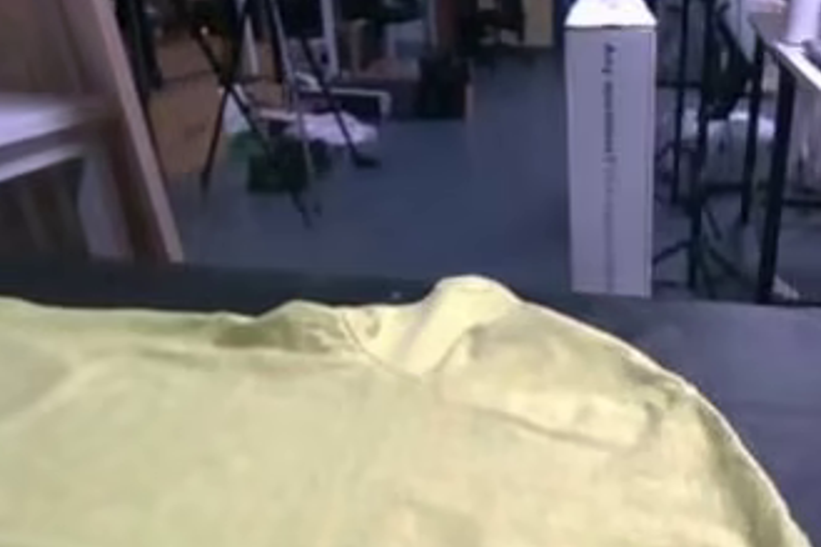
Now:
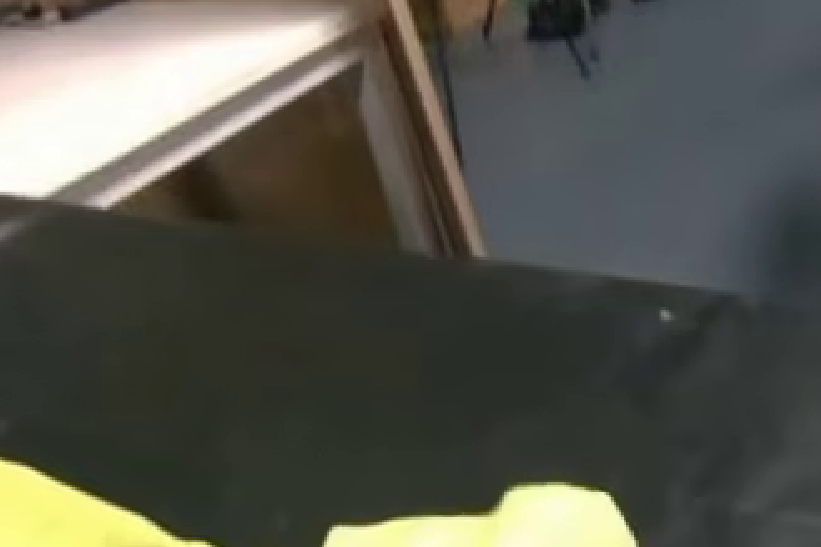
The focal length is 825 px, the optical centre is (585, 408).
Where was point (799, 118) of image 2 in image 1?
[509, 269]
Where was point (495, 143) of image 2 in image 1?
hidden
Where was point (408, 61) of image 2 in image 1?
[136, 156]
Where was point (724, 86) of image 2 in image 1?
[441, 240]
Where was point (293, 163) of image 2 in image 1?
out of view
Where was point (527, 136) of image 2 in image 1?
hidden
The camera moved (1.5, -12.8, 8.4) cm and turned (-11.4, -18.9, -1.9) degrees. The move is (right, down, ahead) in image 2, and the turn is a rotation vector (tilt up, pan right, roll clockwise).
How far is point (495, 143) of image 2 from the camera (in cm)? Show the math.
Same point in image 1: hidden, so can't triangulate
Estimated depth ≈ 277.8 cm
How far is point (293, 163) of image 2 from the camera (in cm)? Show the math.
Same point in image 1: out of view, so can't triangulate
Estimated depth ≈ 152.4 cm
